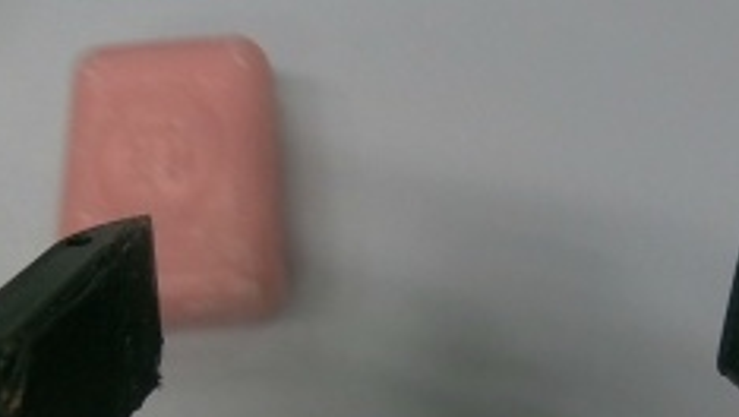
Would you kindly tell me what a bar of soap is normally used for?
It is normally used for washing hands or the body.
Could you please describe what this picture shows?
A blurry pink bar with rounded corners lies on a plain grey surface, with dark gripper fingers visible at the left and right edges.
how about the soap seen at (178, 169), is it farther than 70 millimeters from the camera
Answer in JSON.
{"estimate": true}
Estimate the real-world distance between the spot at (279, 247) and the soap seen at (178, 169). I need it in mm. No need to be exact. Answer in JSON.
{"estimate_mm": 32}
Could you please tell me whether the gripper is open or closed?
The gripper is open.
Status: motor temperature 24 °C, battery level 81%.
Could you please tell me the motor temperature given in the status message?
The motor temperature is 24 °C.
